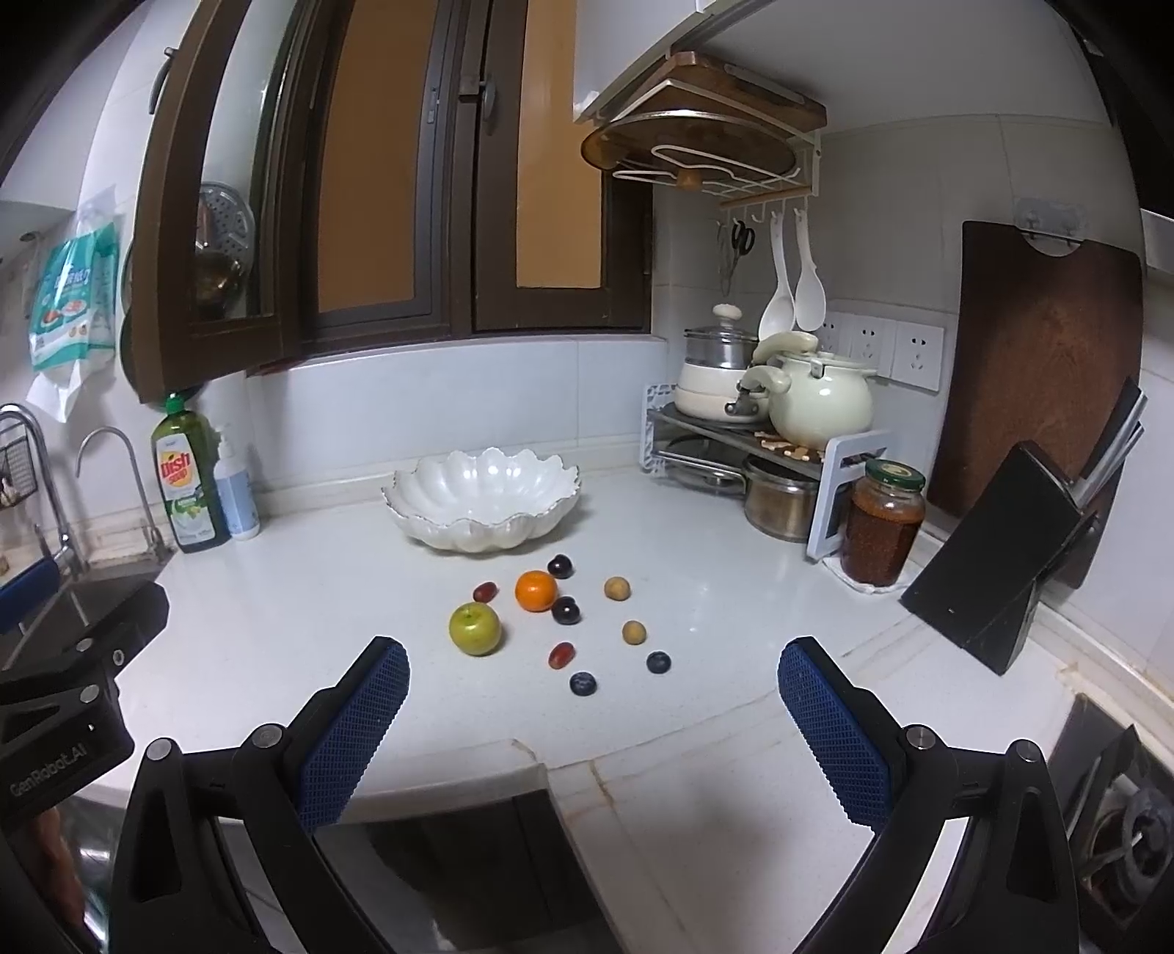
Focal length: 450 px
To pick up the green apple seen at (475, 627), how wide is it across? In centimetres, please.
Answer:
~4.9 centimetres
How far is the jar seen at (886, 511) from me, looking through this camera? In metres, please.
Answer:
~0.446 metres
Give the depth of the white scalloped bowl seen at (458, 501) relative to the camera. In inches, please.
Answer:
~27.3 inches
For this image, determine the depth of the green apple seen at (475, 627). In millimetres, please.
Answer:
~380 millimetres
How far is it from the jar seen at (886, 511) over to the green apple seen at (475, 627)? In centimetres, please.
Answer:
~46.0 centimetres
